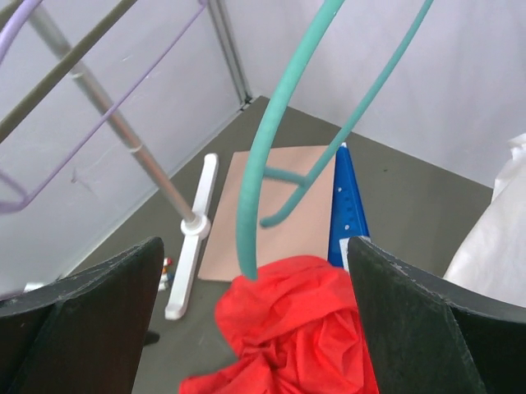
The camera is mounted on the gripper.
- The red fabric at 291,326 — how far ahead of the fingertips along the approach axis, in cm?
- Approx. 7.2 cm.
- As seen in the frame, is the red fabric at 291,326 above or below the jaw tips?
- Below.
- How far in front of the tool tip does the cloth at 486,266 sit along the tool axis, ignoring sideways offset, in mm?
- Approx. 109 mm.
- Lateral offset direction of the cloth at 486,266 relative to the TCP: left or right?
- Right.
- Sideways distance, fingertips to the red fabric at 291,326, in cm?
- 4.4 cm to the right.
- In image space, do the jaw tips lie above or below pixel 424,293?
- Above.
